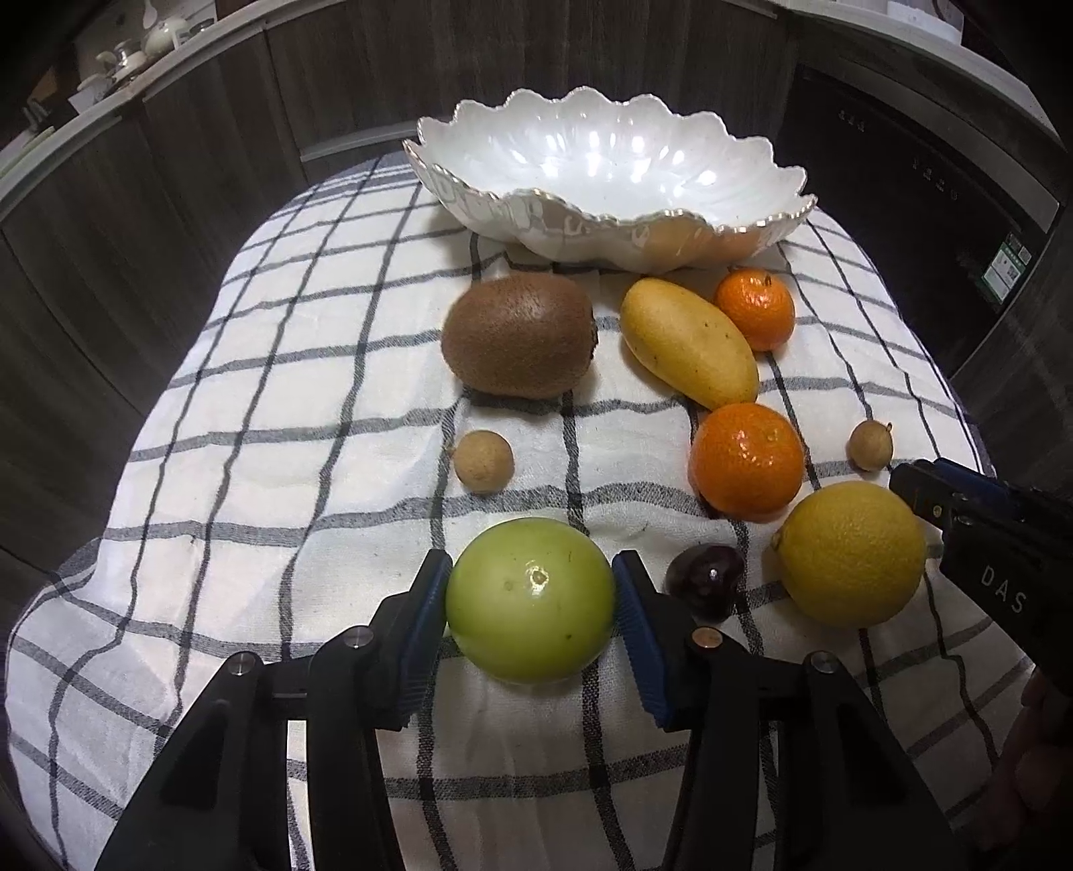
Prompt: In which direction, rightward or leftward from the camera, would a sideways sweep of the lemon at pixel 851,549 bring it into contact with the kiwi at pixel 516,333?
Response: leftward

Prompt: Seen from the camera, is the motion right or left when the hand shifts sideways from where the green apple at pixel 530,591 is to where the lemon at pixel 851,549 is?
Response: right

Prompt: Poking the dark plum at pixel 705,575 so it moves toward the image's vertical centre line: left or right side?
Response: right

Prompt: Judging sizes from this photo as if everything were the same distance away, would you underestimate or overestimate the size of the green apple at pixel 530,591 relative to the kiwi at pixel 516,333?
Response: overestimate

